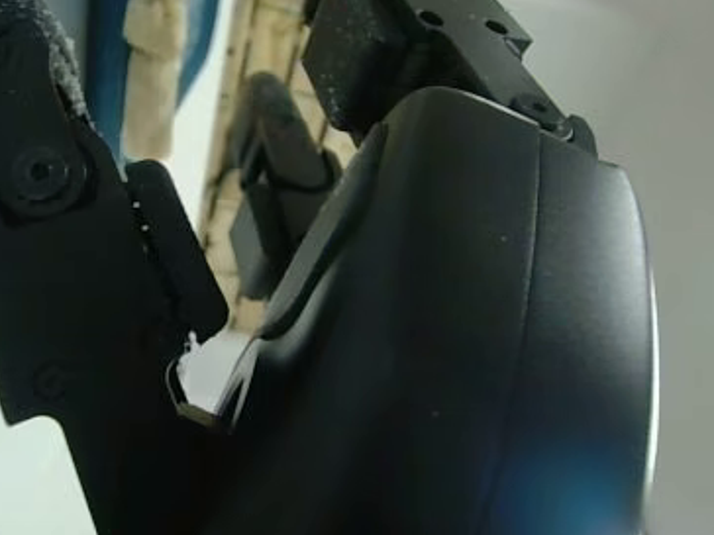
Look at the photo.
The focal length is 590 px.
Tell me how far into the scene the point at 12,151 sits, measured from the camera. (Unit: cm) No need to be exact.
6
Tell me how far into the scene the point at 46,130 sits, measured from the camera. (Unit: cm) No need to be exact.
7
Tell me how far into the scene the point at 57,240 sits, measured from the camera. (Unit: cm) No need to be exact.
7
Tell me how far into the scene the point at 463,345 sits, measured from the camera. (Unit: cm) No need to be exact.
6
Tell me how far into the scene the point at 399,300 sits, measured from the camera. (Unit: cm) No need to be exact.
6
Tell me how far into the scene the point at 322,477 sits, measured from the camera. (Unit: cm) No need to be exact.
5
